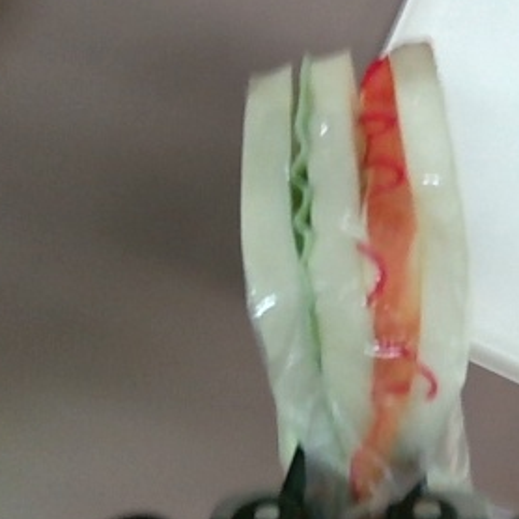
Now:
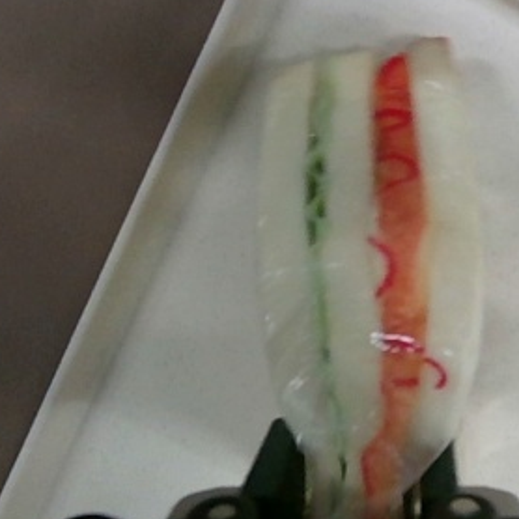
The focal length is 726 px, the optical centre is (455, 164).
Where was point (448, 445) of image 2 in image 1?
on the gripper
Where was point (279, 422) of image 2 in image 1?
on the gripper
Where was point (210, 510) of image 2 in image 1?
on the gripper
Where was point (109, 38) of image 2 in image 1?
out of view
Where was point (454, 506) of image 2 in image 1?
on the gripper
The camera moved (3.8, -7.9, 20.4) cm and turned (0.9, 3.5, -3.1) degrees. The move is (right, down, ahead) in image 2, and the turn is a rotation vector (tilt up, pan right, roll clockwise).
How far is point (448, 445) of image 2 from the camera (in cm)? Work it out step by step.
Match in image 1: it moves with the camera, so can't triangulate
Depth ≈ 14.0 cm
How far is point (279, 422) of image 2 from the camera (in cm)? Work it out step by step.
Match in image 1: it moves with the camera, so can't triangulate
Depth ≈ 15.4 cm
